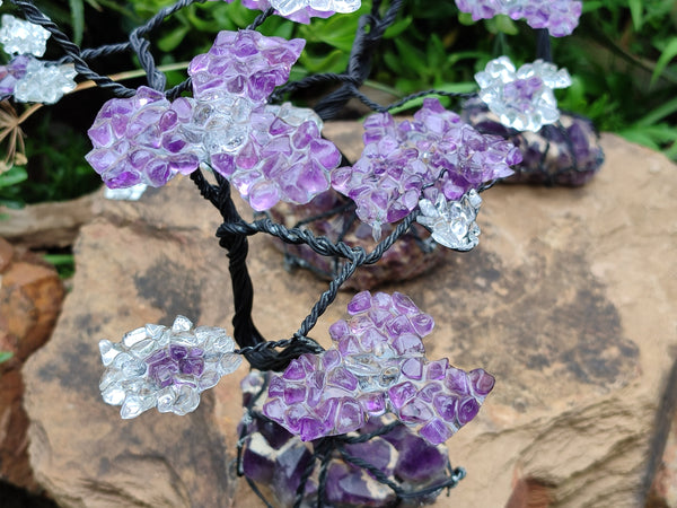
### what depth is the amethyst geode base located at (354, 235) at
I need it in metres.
0.401

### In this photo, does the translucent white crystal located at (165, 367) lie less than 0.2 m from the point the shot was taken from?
no

